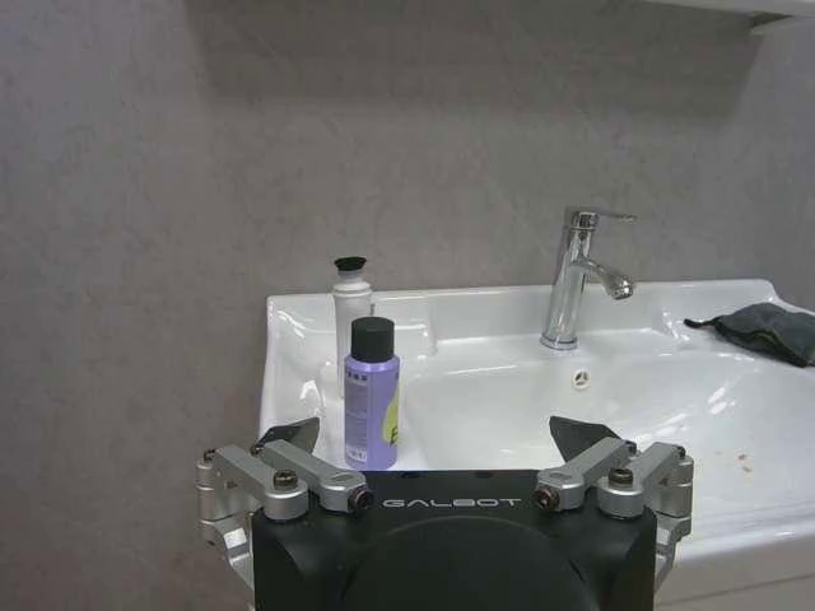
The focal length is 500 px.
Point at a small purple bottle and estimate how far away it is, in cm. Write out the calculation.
Pixel: (372, 363)
Endpoints: (345, 393), (397, 394)
Size in the image = sqrt((397 - 345)^2 + (394 - 393)^2) = 52 px
Physical size: about 4.1 cm
Distance from the camera = focal length * physical size / size in the image = 500 * 4.1 / 52 = 39.4 cm
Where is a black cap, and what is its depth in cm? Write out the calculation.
Pixel: (372, 331)
Endpoints: (373, 317), (373, 362)
Size in the image = 362 - 317 = 45 px
Physical size: about 3.5 cm
Distance from the camera = focal length * physical size / size in the image = 500 * 3.5 / 45 = 38.9 cm
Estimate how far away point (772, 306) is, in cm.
72.9
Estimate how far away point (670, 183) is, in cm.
75.4
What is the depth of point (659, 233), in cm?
77.5
